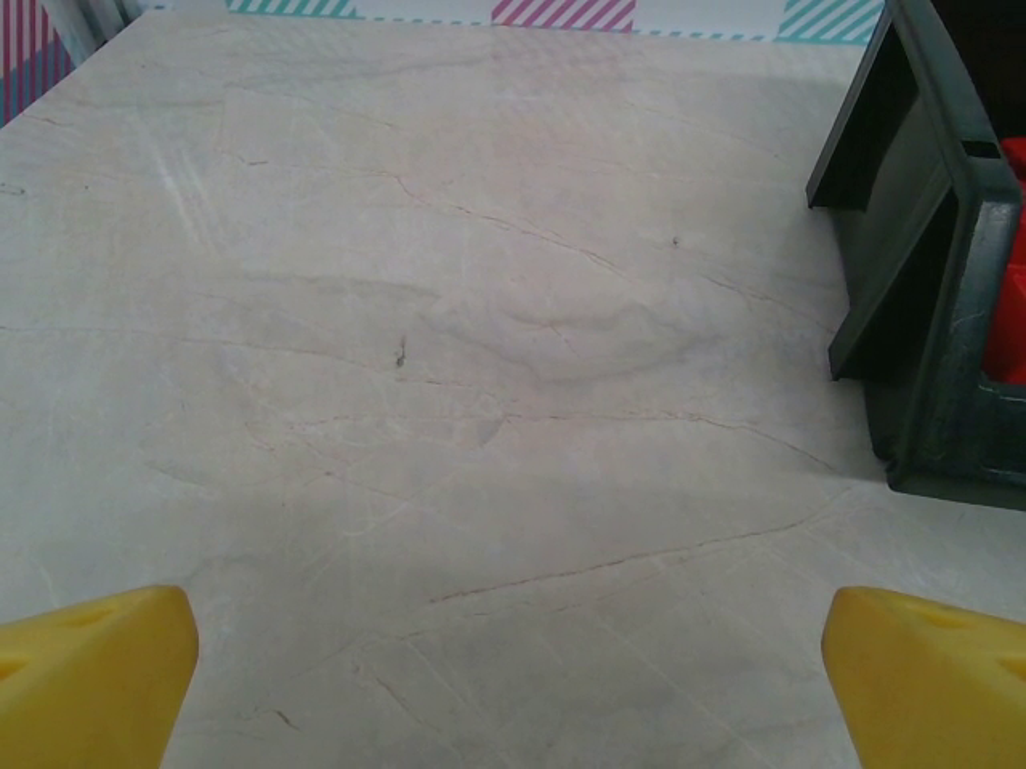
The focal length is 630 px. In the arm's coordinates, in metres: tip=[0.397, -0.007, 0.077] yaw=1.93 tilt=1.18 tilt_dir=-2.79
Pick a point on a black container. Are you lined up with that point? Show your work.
Black container: at (920, 64)
Spot straight below the gripper: (503, 726)
Error right in the image ~ 0.112 m
Error up in the image ~ 0.139 m
Image right, in the arm's axes = (cos(yaw), sin(yaw)) = (cos(1.93), sin(1.93)) = (-0.352, 0.936)
Image up, in the arm's axes = (-sin(yaw), cos(yaw)) = (-0.936, -0.352)
Move = error right * image right + error up * image up = 0.112 * (-0.352, 0.936) + 0.139 * (-0.936, -0.352) = (-0.170, 0.056) m
Target = tip + move = (0.397, -0.007) + (-0.170, 0.056) = (0.227, 0.049) m
Length of the move = sqrt((-0.170)**2 + 0.056**2) = 0.179 m
Lined up (within 0.02 m)? 0.179 >= 0.02, so no
